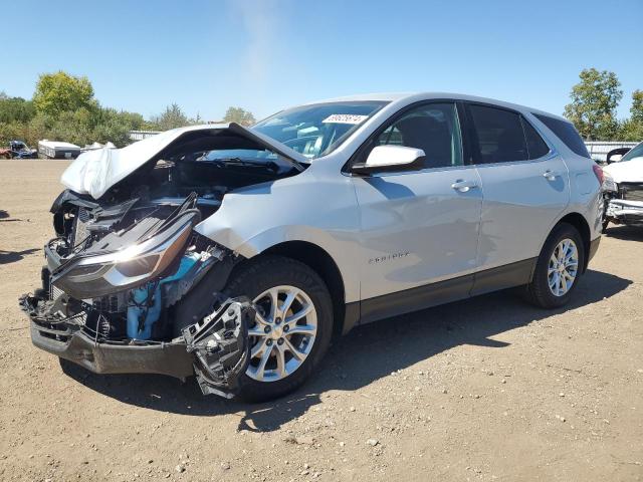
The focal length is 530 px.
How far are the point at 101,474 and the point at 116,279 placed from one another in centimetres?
95

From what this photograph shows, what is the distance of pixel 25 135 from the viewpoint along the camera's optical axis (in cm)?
4812

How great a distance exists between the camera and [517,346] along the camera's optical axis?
4277 mm

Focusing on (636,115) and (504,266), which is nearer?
(504,266)

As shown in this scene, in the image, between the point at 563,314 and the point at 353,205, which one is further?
the point at 563,314

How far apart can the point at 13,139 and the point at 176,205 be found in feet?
170

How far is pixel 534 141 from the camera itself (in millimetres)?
4961

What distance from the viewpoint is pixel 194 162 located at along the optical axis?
3.80m

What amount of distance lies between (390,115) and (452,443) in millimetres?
2221

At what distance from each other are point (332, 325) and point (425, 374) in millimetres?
800

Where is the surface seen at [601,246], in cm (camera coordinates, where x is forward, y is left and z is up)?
(866, -456, -9)

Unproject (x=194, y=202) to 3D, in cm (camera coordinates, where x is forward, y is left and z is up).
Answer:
(304, 73, 22)

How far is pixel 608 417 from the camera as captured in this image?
128 inches

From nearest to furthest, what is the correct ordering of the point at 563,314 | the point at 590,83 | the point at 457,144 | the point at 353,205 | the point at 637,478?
the point at 637,478
the point at 353,205
the point at 457,144
the point at 563,314
the point at 590,83

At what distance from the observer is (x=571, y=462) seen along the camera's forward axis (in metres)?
2.79

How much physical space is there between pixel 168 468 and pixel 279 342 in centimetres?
93

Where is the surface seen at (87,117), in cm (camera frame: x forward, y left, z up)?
(5328, 2343, 1234)

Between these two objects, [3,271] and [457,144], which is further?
[3,271]

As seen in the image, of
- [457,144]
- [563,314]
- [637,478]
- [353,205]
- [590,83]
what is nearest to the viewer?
[637,478]

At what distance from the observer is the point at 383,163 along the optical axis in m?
3.46

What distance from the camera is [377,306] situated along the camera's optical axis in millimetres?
3709

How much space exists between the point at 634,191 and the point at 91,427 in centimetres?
911

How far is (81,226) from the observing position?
145 inches
